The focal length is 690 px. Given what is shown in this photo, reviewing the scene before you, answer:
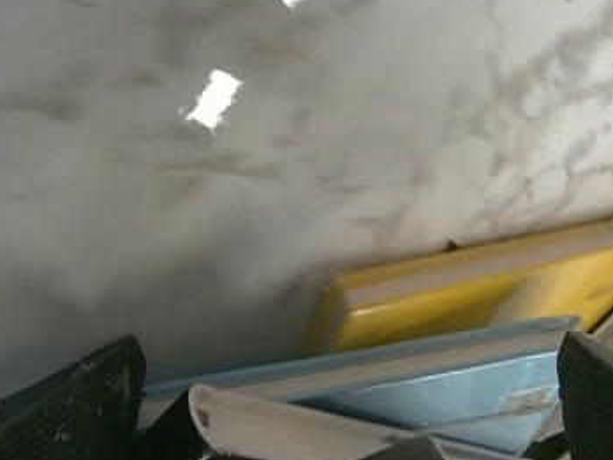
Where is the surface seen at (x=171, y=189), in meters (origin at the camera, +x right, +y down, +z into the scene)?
(-0.024, -0.007, 0.126)

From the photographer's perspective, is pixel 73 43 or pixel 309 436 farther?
pixel 309 436

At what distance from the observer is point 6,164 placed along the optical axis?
10.6cm

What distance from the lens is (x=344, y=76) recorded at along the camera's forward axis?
0.420ft

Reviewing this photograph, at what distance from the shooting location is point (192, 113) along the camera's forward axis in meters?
0.12

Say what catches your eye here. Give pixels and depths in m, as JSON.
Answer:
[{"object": "pale blue cover", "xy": [450, 386], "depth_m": 0.175}, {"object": "yellow book", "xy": [502, 288], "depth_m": 0.194}]

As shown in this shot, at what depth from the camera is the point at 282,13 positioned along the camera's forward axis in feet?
0.37

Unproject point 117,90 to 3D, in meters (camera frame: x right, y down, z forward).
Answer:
(-0.028, -0.021, 0.107)

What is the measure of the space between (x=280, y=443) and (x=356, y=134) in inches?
2.49

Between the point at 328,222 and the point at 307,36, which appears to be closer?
the point at 307,36

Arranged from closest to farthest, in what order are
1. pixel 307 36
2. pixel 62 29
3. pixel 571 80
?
pixel 62 29
pixel 307 36
pixel 571 80

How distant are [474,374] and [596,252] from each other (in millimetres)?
68

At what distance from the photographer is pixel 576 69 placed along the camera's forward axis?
6.44 inches

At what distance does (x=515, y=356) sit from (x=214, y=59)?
11.4cm

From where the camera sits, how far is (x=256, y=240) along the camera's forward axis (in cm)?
14.7

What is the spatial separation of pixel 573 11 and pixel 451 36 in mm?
34

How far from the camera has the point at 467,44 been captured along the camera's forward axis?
0.14 meters

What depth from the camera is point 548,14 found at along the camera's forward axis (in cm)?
14.5
